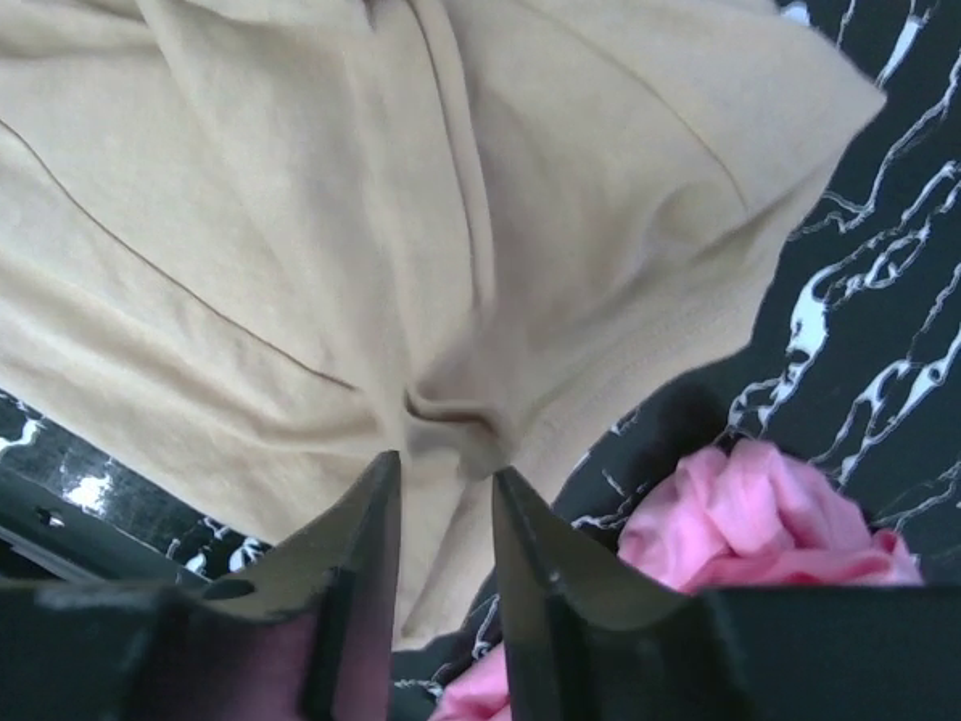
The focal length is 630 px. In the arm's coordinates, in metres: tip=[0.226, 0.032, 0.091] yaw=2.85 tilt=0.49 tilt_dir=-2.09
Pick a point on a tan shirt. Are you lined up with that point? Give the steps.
Tan shirt: at (272, 242)
Going straight down, the gripper lands at: (426, 389)
Gap right in the image: about -0.042 m
Gap up in the image: about 0.047 m
Image right, in the arm's axes = (cos(yaw), sin(yaw)) = (cos(2.85), sin(2.85)) = (-0.958, 0.287)
Image up, in the arm's axes = (-sin(yaw), cos(yaw)) = (-0.287, -0.958)
Move = gap right * image right + gap up * image up = -0.042 * (-0.958, 0.287) + 0.047 * (-0.287, -0.958) = (0.027, -0.057) m
Target = tip + move = (0.226, 0.032) + (0.027, -0.057) = (0.253, -0.025) m
Distance to move = sqrt(0.027^2 + (-0.057)^2) = 0.063 m
Lined up (within 0.02 m)? 0.063 >= 0.02, so no
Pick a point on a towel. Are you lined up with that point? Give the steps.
Towel: at (752, 515)
Going straight down, the gripper lands at: (426, 389)
Gap right in the image: about 0.118 m
Gap up in the image: about -0.056 m
Image right, in the arm's axes = (cos(yaw), sin(yaw)) = (cos(2.85), sin(2.85)) = (-0.958, 0.287)
Image up, in the arm's axes = (-sin(yaw), cos(yaw)) = (-0.287, -0.958)
Move = gap right * image right + gap up * image up = 0.118 * (-0.958, 0.287) + (-0.056) * (-0.287, -0.958) = (-0.097, 0.088) m
Target = tip + move = (0.226, 0.032) + (-0.097, 0.088) = (0.129, 0.120) m
Distance to move = sqrt((-0.097)^2 + 0.088^2) = 0.131 m
Lined up (within 0.02 m)? 0.131 >= 0.02, so no
